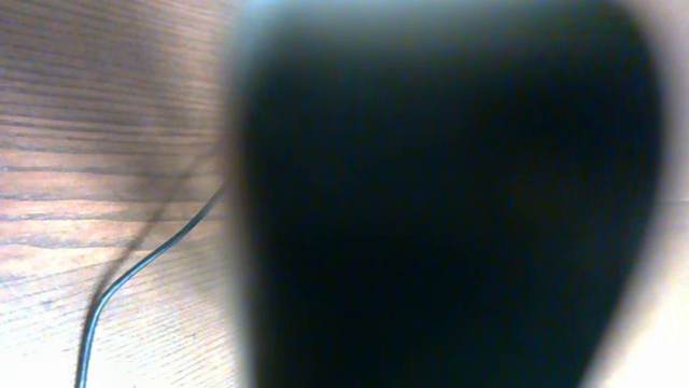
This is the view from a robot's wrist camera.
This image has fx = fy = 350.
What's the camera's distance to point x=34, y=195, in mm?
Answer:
The camera is 200 mm from point x=34, y=195.
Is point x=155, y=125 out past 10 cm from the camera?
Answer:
Yes
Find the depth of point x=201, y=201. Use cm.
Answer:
27.7 cm from the camera.
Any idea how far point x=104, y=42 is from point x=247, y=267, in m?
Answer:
Around 0.192 m, point to point.
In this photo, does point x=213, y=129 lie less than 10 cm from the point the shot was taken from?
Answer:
No
